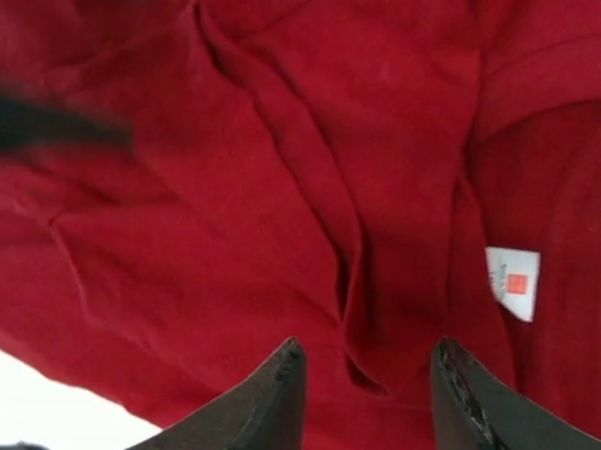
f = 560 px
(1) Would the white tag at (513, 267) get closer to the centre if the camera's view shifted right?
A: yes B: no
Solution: A: yes
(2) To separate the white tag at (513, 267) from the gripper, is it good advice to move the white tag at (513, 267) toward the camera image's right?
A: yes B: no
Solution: A: yes
